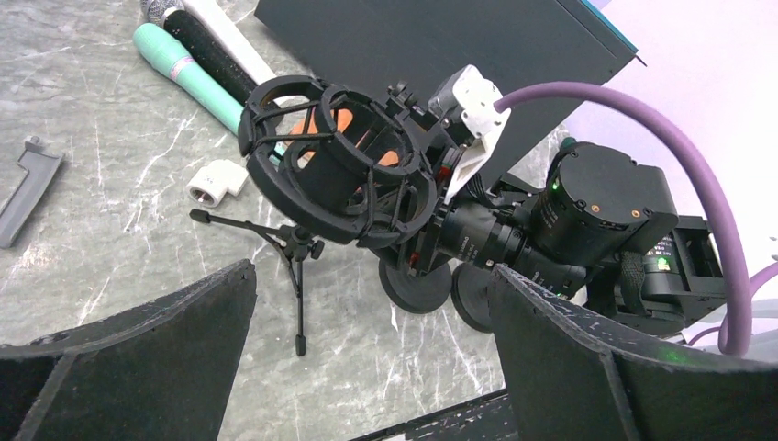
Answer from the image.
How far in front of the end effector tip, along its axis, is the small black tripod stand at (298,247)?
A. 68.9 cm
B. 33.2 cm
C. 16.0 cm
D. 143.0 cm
C
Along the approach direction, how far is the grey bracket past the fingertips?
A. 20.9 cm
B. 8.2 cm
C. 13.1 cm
A
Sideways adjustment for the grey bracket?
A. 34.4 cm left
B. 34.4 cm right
A
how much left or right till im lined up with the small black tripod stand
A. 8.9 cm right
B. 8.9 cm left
B
